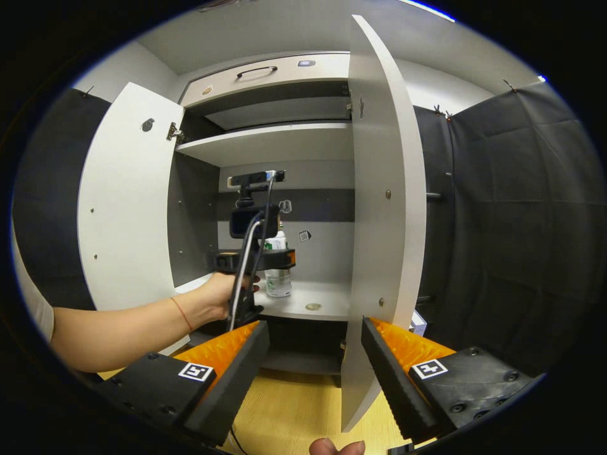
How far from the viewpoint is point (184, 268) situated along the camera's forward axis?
537mm

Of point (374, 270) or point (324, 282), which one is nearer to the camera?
point (374, 270)

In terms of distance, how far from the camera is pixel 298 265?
697 mm

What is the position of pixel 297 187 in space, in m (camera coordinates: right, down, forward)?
(-0.021, -0.155, 0.676)

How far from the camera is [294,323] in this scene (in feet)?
2.22

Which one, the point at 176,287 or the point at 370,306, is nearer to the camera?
the point at 370,306

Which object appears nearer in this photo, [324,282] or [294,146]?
[294,146]

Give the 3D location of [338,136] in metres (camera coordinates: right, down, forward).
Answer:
(0.081, -0.245, 0.428)

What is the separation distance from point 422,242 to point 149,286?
55.1cm

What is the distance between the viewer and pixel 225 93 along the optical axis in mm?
403

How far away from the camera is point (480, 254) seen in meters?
0.68

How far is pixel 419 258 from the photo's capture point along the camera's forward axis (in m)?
0.11

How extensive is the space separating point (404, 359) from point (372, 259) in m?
0.14

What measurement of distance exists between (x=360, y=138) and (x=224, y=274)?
12.52 inches

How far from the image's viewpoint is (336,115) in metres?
0.59

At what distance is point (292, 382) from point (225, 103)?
969 millimetres

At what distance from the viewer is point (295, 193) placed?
0.68 meters

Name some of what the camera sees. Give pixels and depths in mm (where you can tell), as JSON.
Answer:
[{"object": "cabinet", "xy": [272, 136], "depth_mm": 442}, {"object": "wooden floor", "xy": [291, 411]}, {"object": "bottle", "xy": [277, 277], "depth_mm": 470}]
